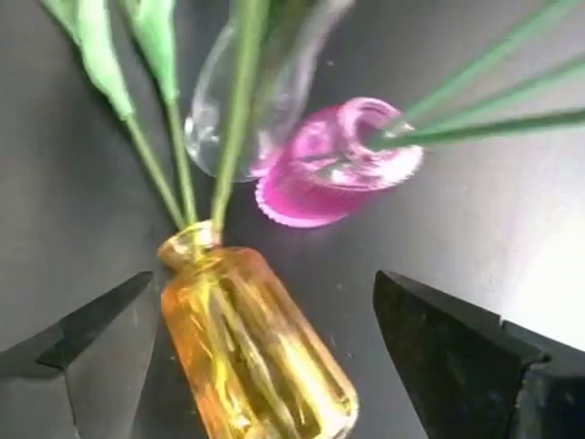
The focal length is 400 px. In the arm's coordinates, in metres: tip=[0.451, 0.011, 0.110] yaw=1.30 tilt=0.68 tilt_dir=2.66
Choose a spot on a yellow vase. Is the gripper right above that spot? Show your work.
Yellow vase: pixel (248, 348)
Spot straight below the gripper: (239, 306)
Offset right in the image ≈ 0.002 m
Offset up in the image ≈ -0.016 m
Image right, in the arm's axes = (cos(yaw), sin(yaw)) = (cos(1.30), sin(1.30)) = (0.267, 0.964)
Image up, in the arm's axes = (-sin(yaw), cos(yaw)) = (-0.964, 0.267)
Move = offset right × image right + offset up × image up = 0.002 × (0.267, 0.964) + (-0.016) × (-0.964, 0.267) = (0.016, -0.002) m
New position = tip + move = (0.451, 0.011) + (0.016, -0.002) = (0.467, 0.009) m
Distance to move = √(0.016² + (-0.002)²) = 0.016 m
Lined up (within 0.02 m)? 0.016 < 0.02, so yes
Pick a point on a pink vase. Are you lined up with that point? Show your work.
Pink vase: pixel (334, 165)
Spot straight below the gripper: (239, 306)
Offset right in the image ≈ 0.039 m
Offset up in the image ≈ 0.060 m
Image right, in the arm's axes = (cos(yaw), sin(yaw)) = (cos(1.30), sin(1.30)) = (0.267, 0.964)
Image up, in the arm's axes = (-sin(yaw), cos(yaw)) = (-0.964, 0.267)
Move = offset right × image right + offset up × image up = 0.039 × (0.267, 0.964) + 0.060 × (-0.964, 0.267) = (-0.047, 0.054) m
New position = tip + move = (0.451, 0.011) + (-0.047, 0.054) = (0.404, 0.065) m
Distance to move = √((-0.047)² + 0.054²) = 0.072 m
Lined up (within 0.02 m)? 0.072 ≥ 0.02, so no
